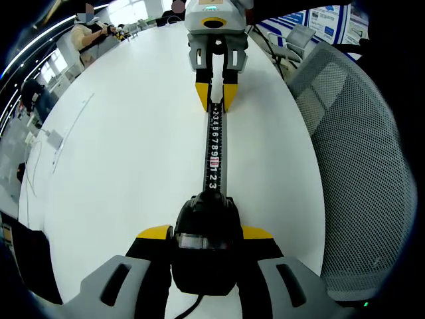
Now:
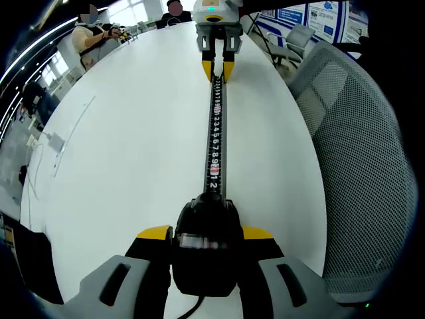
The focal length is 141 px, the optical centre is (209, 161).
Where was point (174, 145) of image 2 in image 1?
[173, 145]
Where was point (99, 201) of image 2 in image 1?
[97, 200]
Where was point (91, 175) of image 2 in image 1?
[90, 174]
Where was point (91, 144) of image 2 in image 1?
[89, 143]
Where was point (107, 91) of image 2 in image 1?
[106, 89]
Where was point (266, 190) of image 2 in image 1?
[265, 190]
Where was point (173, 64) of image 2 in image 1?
[172, 62]
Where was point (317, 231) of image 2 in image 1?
[315, 231]
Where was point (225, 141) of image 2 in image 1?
[224, 141]
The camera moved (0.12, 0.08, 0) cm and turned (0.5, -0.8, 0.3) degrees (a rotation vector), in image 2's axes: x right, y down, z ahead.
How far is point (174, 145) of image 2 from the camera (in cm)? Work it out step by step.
In image 1: (173, 145)
Lens distortion: small
Corrected for the turn = (173, 145) rotated by (-0.5, 0.8, -0.3) degrees = (175, 146)
Shift in x = 175 - 174 = 1 px, too small to triangulate
Depth by eye ≈ 20.0 cm
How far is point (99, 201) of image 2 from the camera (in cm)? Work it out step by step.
In image 1: (97, 200)
Lens distortion: too large to triangulate
Depth by eye ≈ 16.7 cm
